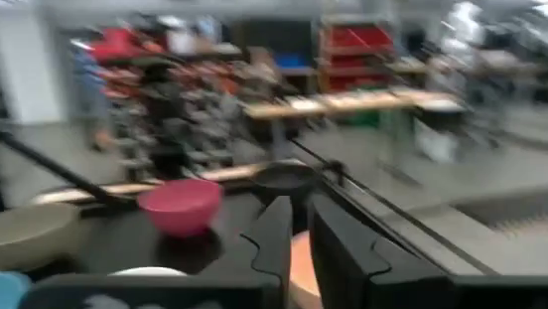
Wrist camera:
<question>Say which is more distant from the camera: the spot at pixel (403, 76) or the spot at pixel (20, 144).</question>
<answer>The spot at pixel (403, 76)</answer>
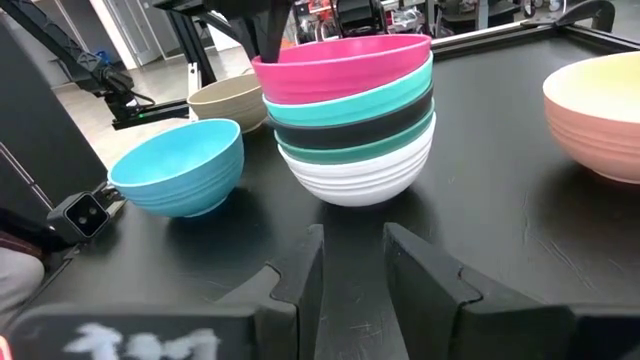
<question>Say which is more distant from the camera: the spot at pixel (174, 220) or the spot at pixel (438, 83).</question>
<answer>The spot at pixel (438, 83)</answer>
